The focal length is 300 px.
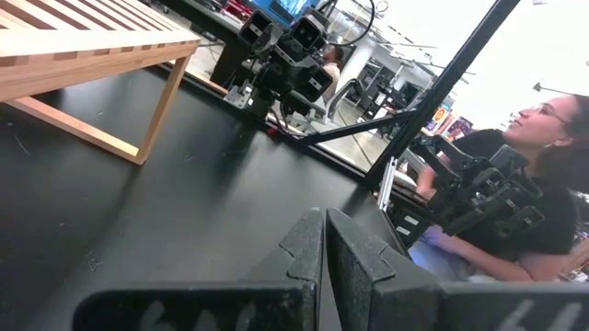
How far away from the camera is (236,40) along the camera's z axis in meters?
1.06

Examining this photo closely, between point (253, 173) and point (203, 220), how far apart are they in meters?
0.18

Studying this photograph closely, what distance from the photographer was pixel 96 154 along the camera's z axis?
33.8 cm

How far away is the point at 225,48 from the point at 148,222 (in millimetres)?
921

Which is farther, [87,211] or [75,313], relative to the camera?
[87,211]

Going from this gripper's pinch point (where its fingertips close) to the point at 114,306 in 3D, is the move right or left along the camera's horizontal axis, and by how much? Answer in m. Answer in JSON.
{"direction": "left", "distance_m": 0.032}

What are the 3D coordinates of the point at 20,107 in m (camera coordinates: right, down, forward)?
(-0.310, -0.069, 0.330)

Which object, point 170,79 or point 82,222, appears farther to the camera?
point 170,79

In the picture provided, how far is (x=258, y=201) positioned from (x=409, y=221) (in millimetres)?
578

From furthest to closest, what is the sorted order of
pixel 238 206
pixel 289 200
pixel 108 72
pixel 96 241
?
pixel 289 200
pixel 238 206
pixel 96 241
pixel 108 72

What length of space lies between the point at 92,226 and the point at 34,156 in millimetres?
103

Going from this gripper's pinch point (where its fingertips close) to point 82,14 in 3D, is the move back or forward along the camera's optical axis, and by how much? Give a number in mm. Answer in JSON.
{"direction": "forward", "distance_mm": 70}

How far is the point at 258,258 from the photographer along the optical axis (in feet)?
1.12

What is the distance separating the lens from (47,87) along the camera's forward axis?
0.406ft

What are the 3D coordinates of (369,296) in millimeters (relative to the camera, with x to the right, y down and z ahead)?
(15, 26, 61)

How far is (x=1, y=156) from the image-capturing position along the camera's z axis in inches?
10.58

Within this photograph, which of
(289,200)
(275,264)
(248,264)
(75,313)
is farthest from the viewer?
(289,200)

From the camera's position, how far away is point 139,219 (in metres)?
0.30

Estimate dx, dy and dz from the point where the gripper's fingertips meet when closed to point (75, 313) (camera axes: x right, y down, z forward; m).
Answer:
(-0.158, 0.077, 0.087)

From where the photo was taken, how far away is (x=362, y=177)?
81.7cm

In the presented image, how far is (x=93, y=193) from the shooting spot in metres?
0.29

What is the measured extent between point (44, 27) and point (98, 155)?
238mm

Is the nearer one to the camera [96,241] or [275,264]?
[275,264]

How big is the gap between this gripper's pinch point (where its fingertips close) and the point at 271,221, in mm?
322

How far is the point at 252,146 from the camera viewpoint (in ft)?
1.99

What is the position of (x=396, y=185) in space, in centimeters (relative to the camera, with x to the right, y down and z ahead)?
(28.9, 4.8, 87.0)

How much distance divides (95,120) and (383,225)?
548mm
